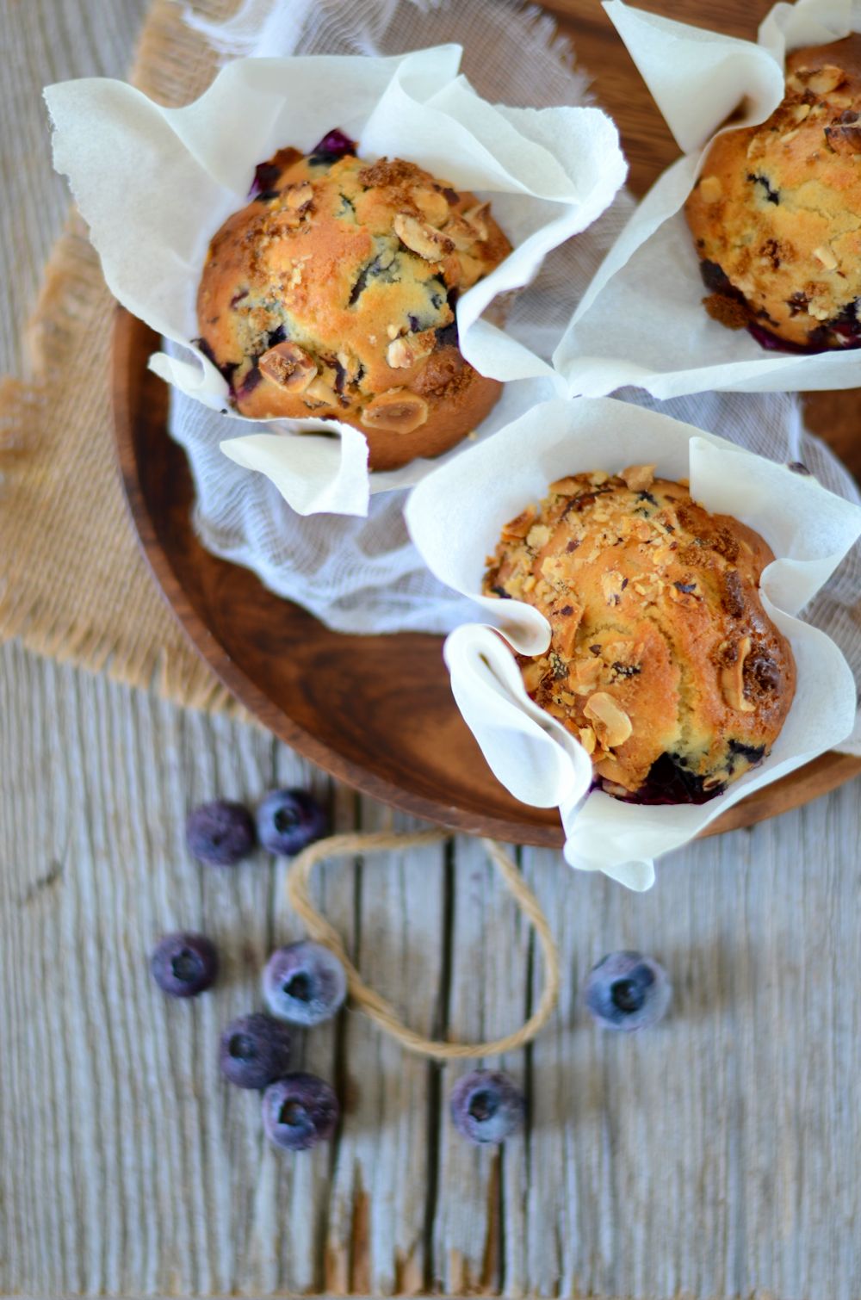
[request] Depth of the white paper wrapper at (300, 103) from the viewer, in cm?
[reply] About 35.1 cm
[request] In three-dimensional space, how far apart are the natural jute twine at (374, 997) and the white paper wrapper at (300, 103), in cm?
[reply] About 20.6 cm
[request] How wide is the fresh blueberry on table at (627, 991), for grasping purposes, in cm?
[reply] About 1.8 cm
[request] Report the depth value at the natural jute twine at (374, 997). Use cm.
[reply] About 40.0 cm
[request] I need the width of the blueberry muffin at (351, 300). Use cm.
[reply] About 7.0 cm
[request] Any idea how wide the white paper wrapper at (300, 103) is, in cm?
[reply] About 10.9 cm
